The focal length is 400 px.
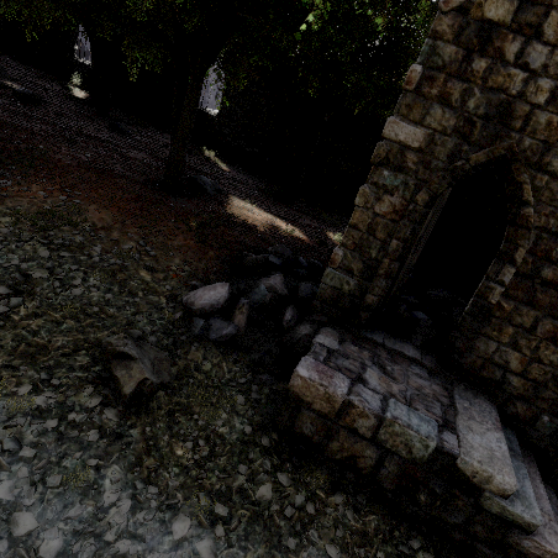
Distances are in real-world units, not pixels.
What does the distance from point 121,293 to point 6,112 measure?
8819 mm

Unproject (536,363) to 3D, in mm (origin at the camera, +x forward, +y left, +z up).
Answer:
(6875, -4684, -1535)

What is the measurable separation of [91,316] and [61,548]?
3.63 meters

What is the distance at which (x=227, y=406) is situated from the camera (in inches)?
253

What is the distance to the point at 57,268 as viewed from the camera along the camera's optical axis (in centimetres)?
775

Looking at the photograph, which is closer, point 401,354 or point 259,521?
point 259,521

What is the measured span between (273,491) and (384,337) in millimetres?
3736

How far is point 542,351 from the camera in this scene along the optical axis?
6789 millimetres

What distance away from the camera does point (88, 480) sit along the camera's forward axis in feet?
16.5

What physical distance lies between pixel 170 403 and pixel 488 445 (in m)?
4.91

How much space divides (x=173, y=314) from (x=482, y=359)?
234 inches

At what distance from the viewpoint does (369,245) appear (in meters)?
7.43

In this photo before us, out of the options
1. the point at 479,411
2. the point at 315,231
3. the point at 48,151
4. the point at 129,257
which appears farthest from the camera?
the point at 315,231

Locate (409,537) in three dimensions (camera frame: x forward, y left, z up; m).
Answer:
(5.68, -1.94, -3.82)

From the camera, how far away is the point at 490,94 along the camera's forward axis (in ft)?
20.2

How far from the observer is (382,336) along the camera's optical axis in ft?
26.0

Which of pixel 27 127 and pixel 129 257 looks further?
pixel 27 127

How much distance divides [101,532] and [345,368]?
12.9 ft

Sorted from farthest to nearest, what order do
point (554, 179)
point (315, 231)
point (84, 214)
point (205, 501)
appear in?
1. point (315, 231)
2. point (84, 214)
3. point (554, 179)
4. point (205, 501)

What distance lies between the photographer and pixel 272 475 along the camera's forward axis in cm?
580

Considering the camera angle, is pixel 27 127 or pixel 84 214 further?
pixel 27 127

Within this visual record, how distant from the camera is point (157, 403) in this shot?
6.18 m

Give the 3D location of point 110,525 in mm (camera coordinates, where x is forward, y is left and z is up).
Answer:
(4704, 1950, -2875)
